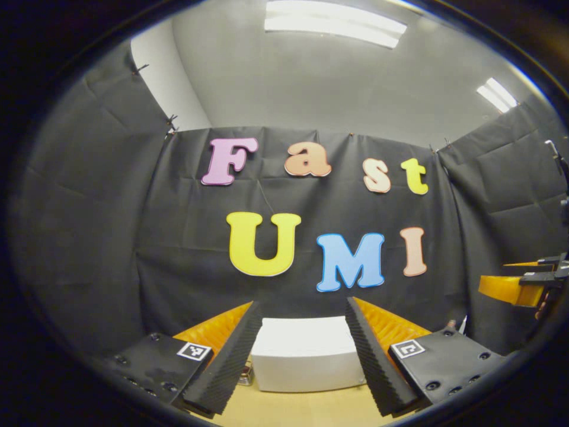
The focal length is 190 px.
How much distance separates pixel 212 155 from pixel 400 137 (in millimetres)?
2709

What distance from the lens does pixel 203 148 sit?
1039 millimetres

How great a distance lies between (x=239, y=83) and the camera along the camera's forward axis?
181.6 cm

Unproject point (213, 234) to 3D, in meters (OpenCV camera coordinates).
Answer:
(-0.334, 0.109, 0.835)

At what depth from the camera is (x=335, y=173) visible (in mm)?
1029

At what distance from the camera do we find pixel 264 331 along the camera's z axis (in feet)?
1.699

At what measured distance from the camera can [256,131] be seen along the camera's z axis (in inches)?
44.66

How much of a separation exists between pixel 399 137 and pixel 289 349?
10.237ft

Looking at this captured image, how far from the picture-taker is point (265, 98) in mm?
2056

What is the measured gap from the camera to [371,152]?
44.68 inches

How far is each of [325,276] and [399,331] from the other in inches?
30.62

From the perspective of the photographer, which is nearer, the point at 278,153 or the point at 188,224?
the point at 188,224

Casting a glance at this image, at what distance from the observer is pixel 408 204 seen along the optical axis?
38.40 inches

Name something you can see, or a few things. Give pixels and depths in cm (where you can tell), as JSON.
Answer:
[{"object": "microwave oven", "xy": [306, 356], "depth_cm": 35.7}, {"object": "small dark jar", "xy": [245, 373]}]

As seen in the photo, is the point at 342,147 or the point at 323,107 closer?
the point at 342,147

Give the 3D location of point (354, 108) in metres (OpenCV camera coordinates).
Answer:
(0.891, -1.586, 2.025)

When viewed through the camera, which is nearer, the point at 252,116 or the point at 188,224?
the point at 188,224

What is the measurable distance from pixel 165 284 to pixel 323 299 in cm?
74.8
